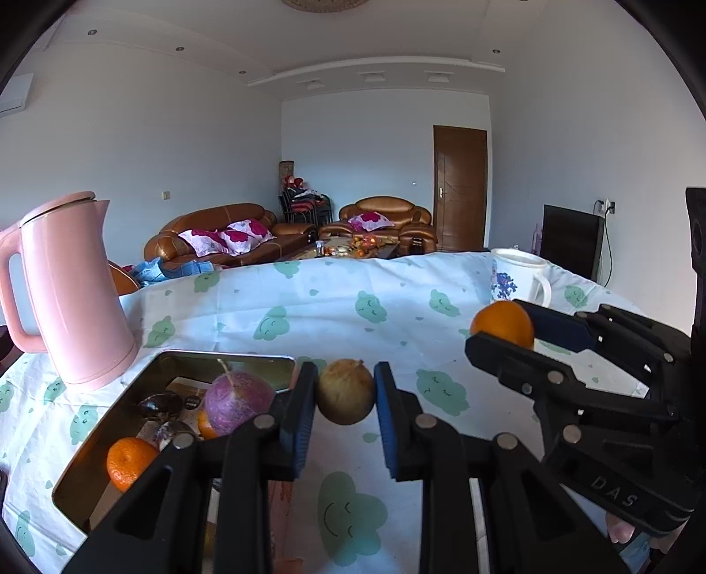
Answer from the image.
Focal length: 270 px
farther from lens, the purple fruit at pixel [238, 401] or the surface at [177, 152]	The surface at [177, 152]
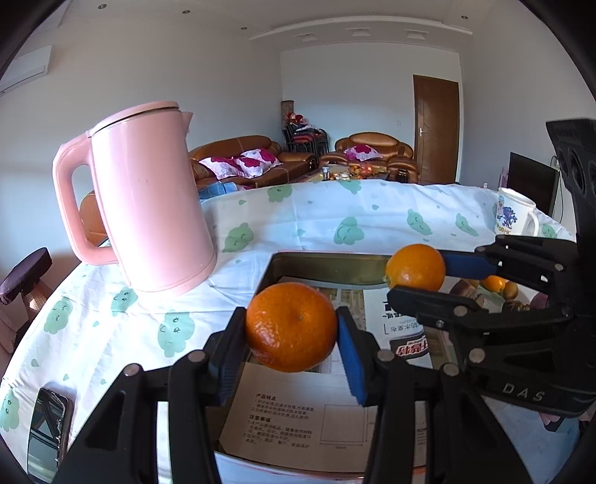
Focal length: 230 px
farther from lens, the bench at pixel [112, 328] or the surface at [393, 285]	The bench at pixel [112, 328]
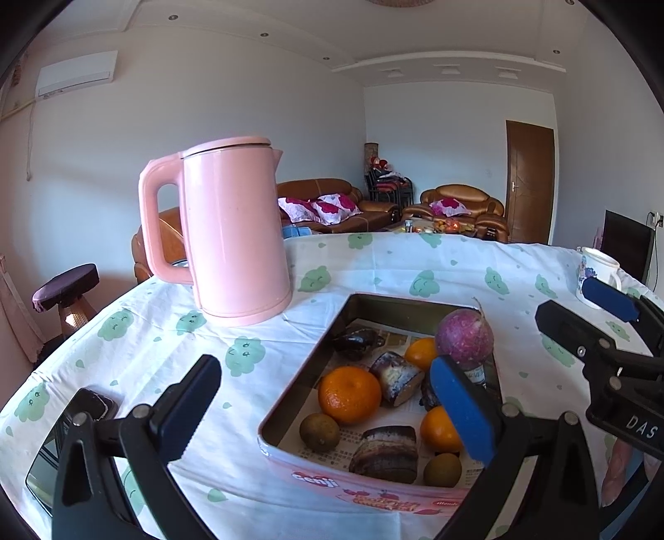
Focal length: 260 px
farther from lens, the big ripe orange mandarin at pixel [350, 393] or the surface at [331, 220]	The surface at [331, 220]
